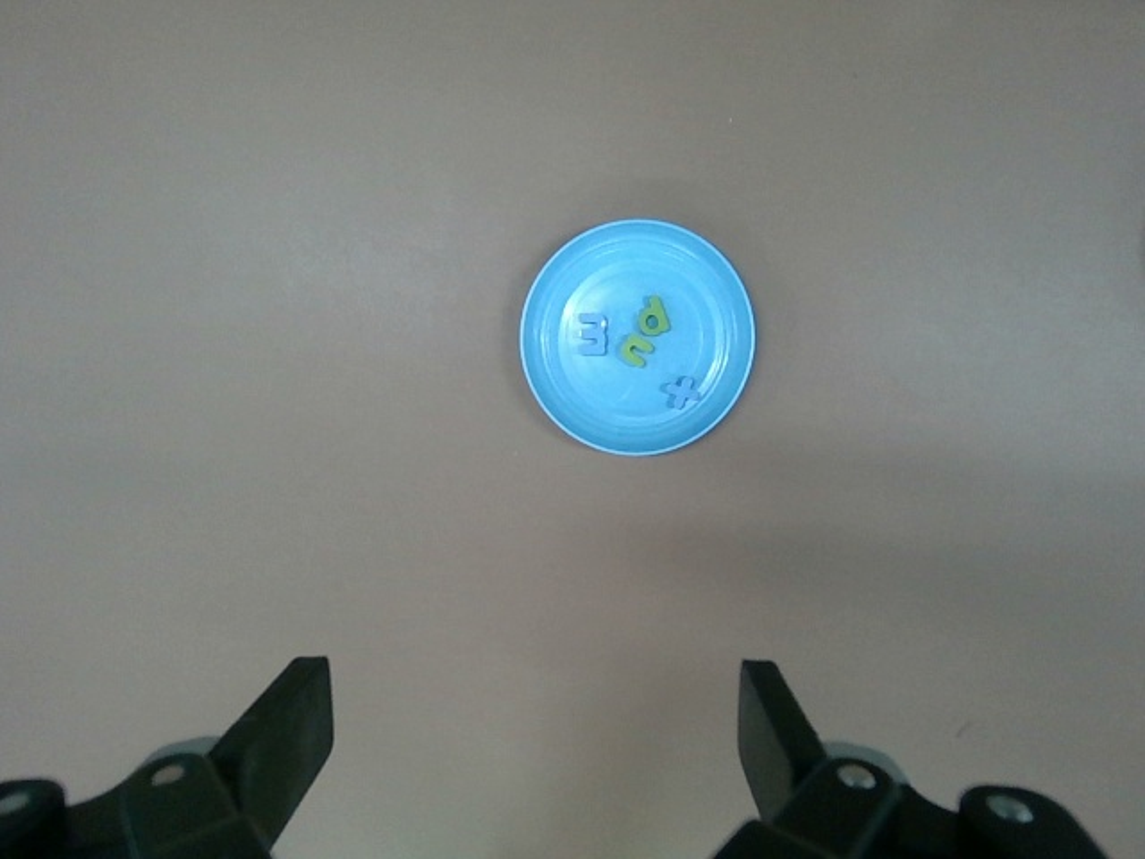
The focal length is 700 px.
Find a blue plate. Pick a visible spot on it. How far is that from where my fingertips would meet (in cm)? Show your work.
Where the fingertips would meet: pixel (534, 699), depth ≈ 16.4 cm
Blue plate: pixel (637, 326), depth ≈ 60.6 cm
Forward = object depth - fingertip depth = 60.6 - 16.4 = 44.2 cm
Right of the fingertips ≈ 6.2 cm
Down from the fingertips ≈ -15.9 cm
Distance = √(forward² + right² + down²) = √(44.2² + 6.2² + (-15.9)²) = 47.4 cm
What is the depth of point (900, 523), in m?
0.629
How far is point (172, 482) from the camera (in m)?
0.642
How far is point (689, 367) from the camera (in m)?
0.609
